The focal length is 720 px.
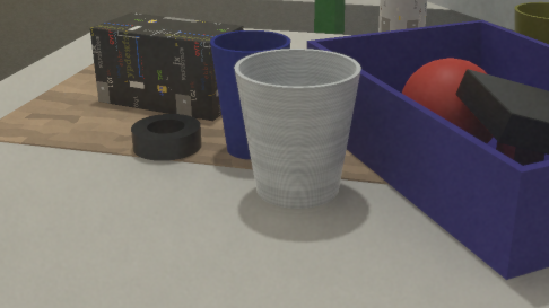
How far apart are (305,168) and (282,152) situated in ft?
0.07

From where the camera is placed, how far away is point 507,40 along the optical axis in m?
0.69

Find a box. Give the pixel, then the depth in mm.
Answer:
(541,116), 479 mm

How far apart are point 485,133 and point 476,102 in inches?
2.18

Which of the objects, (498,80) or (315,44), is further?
(315,44)

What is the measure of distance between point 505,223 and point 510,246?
0.01 metres

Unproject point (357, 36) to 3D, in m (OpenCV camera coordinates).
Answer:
(0.078, -0.111, 0.678)

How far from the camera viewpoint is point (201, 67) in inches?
26.34

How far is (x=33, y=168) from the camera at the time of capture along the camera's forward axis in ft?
1.98

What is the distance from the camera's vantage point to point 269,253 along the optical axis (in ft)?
1.58

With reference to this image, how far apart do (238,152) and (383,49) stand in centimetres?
18.8

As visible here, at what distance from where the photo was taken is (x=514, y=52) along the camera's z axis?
0.69 m

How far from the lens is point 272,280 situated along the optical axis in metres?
0.45

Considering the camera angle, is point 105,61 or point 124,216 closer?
point 124,216

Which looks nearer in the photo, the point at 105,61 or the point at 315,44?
the point at 315,44

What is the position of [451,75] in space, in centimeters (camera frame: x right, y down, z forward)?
(13.7, -6.1, 55.4)

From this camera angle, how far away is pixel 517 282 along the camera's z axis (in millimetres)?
445

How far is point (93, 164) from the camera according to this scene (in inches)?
24.03
